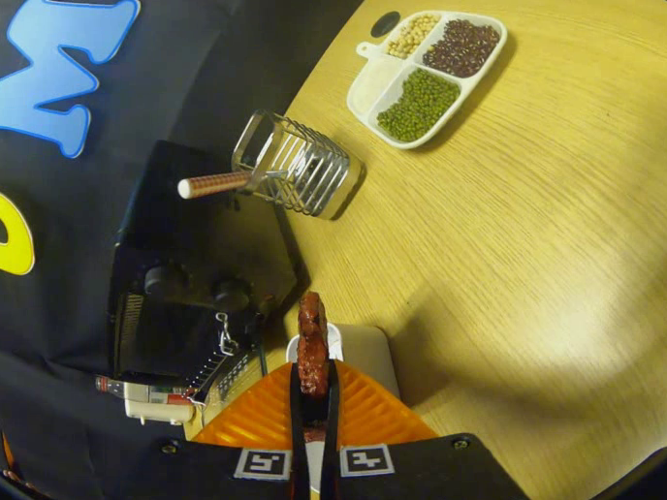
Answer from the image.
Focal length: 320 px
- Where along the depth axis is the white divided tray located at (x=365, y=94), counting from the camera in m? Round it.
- 0.27 m
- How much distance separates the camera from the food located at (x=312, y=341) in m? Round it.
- 0.11 m
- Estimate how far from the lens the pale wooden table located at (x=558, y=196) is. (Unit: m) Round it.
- 0.14 m
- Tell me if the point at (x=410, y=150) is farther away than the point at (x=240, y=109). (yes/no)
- no
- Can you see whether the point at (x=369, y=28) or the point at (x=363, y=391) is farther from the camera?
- the point at (x=369, y=28)
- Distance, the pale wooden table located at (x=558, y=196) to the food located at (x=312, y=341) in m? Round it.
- 0.15 m
